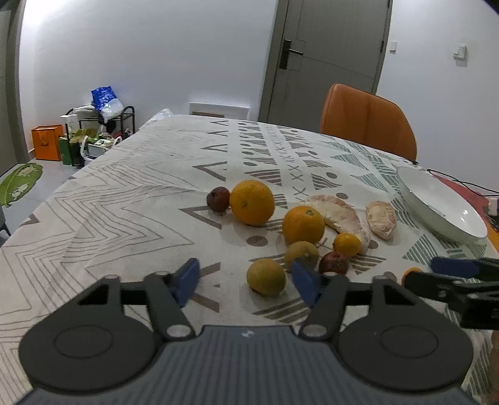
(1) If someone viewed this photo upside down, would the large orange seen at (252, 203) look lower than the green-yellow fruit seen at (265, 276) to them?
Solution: Yes
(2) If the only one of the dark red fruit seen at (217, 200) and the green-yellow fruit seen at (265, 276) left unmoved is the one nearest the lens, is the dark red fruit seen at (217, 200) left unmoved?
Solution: No
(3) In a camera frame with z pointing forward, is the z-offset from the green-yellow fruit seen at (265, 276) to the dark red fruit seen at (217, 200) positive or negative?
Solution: Positive
